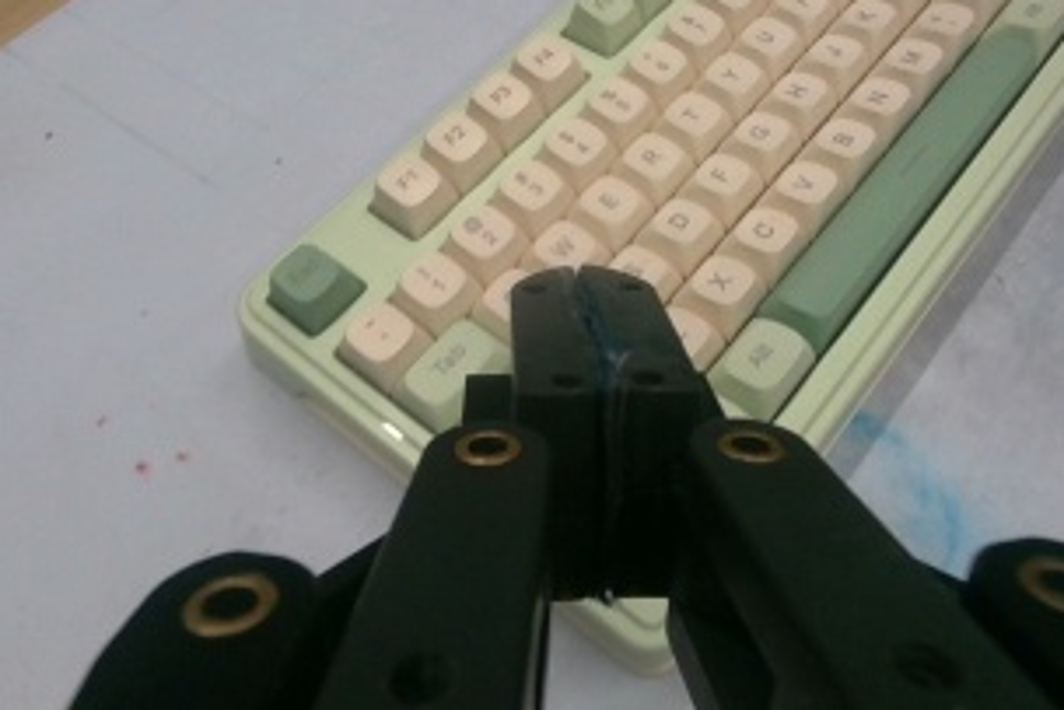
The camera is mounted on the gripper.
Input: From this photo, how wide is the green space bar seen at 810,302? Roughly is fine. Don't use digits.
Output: Seventeen millimetres.
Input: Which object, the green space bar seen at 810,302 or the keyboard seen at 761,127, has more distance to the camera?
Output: The keyboard.
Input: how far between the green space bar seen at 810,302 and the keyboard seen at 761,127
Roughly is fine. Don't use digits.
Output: Fifty-seven millimetres.
